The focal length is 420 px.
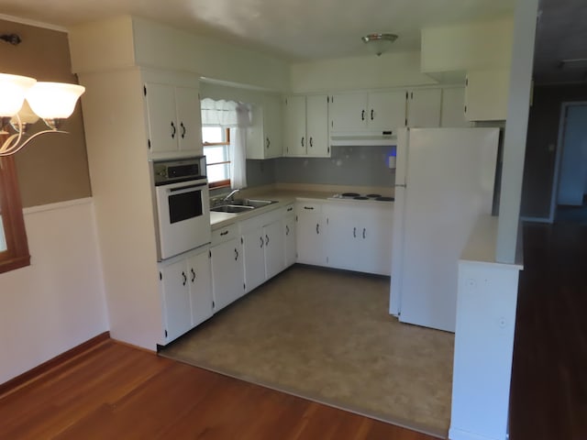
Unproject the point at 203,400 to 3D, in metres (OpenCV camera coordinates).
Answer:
(-0.59, 1.17, 2.72)

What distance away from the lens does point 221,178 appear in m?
4.82

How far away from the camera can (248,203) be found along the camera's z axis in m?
4.69

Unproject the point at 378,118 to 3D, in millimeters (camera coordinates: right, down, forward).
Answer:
(937, -1119, 4629)

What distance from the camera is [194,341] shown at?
3447mm

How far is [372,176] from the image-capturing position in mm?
5113

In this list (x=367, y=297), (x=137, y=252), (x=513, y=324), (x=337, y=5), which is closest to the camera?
(x=513, y=324)

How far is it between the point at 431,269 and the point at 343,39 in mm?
2113

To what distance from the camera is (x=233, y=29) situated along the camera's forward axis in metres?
3.17

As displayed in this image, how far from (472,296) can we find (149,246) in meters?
2.21

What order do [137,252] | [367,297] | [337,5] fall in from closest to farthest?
[337,5] → [137,252] → [367,297]

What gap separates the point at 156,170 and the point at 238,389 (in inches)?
64.4

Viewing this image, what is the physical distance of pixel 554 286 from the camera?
4.55 metres

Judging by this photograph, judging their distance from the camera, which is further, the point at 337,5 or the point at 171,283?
the point at 171,283

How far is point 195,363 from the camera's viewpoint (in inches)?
123

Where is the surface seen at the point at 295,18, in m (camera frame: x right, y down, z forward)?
(0.02, -1.39, 2.89)

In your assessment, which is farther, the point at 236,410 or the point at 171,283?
the point at 171,283

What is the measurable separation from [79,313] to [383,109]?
11.6 feet

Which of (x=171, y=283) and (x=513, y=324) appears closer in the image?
(x=513, y=324)

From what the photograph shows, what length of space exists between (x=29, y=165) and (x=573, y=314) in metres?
4.68

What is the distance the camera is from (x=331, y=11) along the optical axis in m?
2.74

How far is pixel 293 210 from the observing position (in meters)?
4.99

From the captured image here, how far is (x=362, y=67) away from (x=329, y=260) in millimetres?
2191
